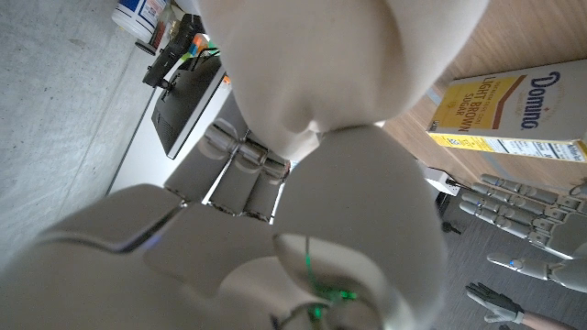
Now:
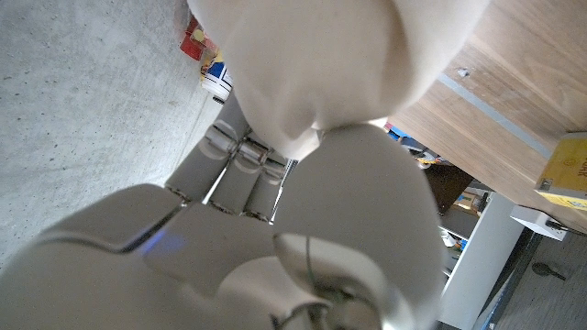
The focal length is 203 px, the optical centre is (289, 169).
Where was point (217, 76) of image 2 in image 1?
[132, 9]
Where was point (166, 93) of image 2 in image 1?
[63, 26]
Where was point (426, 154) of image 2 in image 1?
hidden
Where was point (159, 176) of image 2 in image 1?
[69, 138]
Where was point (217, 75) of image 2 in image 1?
[132, 8]
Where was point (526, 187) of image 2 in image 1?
[432, 147]
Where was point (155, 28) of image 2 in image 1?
out of view
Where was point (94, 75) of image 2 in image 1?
out of view
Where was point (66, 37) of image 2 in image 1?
out of view
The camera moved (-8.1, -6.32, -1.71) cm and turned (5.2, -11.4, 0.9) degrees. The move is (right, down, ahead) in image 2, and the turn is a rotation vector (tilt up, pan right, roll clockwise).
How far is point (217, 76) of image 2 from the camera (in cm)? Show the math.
Match in image 1: (132, 9)
Lens distortion: small, but non-square pixels can throw off triangulation
Depth ~ 76.4 cm
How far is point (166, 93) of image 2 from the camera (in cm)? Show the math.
Match in image 1: (63, 26)
Lens distortion: small, but non-square pixels can throw off triangulation
Depth ~ 86.7 cm
